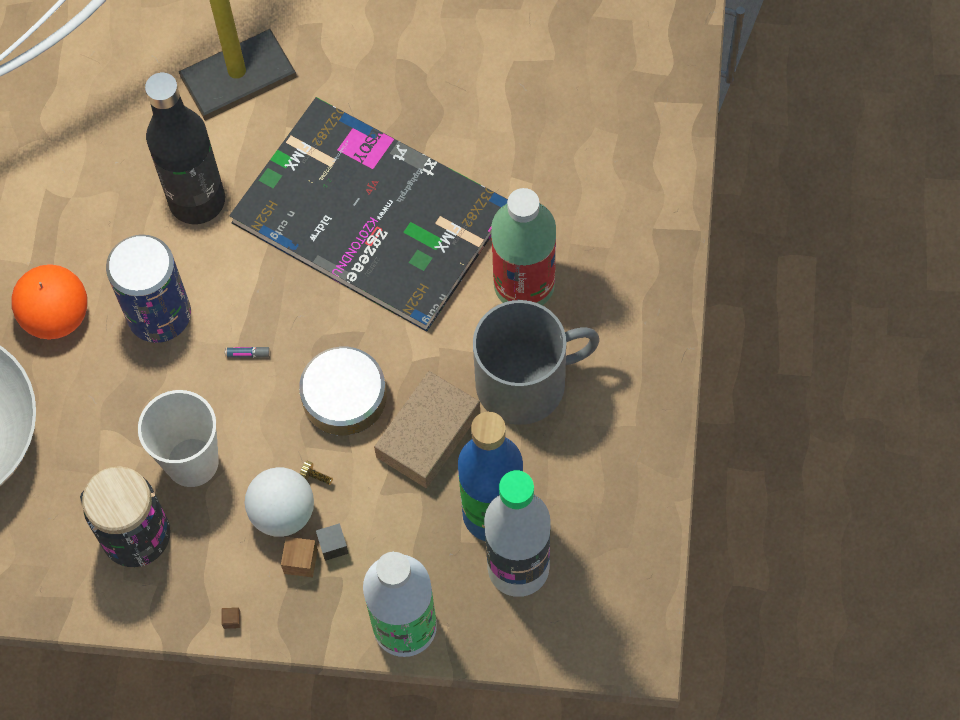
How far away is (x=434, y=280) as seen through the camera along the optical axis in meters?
2.165

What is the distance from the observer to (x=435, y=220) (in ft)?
7.191

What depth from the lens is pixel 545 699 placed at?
108.04 inches

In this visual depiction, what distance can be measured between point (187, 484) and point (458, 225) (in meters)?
0.384

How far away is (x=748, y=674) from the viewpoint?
2751mm

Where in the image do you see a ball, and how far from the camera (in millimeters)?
(279, 502), 2026 millimeters

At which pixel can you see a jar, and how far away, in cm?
(126, 516), 197.3 cm

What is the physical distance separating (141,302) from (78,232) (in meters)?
0.188

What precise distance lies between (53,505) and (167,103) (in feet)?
1.357

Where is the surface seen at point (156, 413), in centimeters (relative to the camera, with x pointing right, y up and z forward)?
(-31.1, -5.1, 204.9)

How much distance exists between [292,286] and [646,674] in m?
0.538

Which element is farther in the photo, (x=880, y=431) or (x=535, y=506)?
(x=880, y=431)

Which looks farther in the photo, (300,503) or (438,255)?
(438,255)

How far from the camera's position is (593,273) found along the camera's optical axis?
85.95 inches

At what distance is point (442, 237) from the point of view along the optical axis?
218.4 cm

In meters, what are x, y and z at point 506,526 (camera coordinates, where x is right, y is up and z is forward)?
(0.024, -0.148, 1.900)

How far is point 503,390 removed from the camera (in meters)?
2.045

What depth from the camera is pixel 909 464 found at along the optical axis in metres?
2.858
